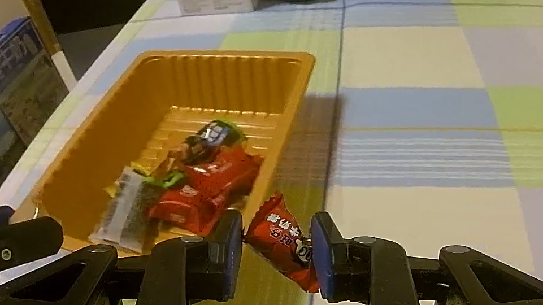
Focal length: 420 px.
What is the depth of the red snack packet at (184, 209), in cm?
36.9
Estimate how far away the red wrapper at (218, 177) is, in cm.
36.9
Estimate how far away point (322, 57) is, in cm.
53.5
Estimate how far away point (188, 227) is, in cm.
35.0
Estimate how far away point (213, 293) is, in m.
0.092
